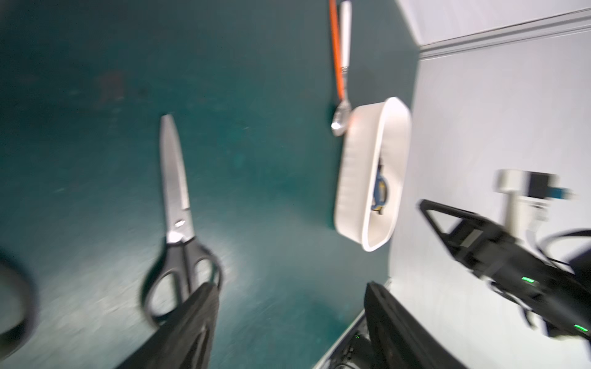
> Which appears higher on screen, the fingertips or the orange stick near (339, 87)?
the orange stick near (339, 87)
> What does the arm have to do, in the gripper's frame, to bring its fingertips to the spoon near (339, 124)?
right 7.5 cm, up 1.2 cm and forward 26.8 cm
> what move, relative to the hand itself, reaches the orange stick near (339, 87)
right 7.2 cm, up 6.2 cm and forward 28.1 cm
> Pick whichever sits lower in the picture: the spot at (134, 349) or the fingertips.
the spot at (134, 349)
